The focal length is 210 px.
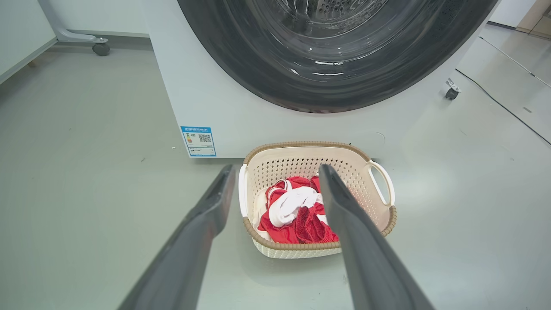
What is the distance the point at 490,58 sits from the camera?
1549 mm

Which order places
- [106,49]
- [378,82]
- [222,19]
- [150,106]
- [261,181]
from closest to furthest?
1. [222,19]
2. [378,82]
3. [261,181]
4. [150,106]
5. [106,49]

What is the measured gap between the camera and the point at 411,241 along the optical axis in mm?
532

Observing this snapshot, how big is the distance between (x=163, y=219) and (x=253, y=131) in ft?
1.030

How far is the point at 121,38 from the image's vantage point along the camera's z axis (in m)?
1.045

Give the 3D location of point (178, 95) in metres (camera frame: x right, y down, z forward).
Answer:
(-0.210, -0.150, 0.447)

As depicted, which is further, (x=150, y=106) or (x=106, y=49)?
(x=106, y=49)

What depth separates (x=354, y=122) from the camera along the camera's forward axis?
52.1cm

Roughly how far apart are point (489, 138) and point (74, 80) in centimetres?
182.4

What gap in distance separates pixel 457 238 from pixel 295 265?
46.1 cm

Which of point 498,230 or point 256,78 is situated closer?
point 256,78

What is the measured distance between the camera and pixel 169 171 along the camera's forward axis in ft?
1.996

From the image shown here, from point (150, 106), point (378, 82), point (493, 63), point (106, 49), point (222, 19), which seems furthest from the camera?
point (493, 63)

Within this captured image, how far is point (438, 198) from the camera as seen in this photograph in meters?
0.636

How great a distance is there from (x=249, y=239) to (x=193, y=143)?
0.950ft

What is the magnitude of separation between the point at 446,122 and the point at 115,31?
165.0 cm

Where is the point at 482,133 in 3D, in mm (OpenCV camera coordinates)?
(922, -142, 901)

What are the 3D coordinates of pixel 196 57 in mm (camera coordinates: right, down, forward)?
(-150, -201, 385)

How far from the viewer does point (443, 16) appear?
0.340 metres

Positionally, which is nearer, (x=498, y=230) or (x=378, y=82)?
(x=378, y=82)

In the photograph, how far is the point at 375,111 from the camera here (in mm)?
499

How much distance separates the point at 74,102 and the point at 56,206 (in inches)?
18.64

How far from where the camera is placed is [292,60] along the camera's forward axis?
0.390 meters
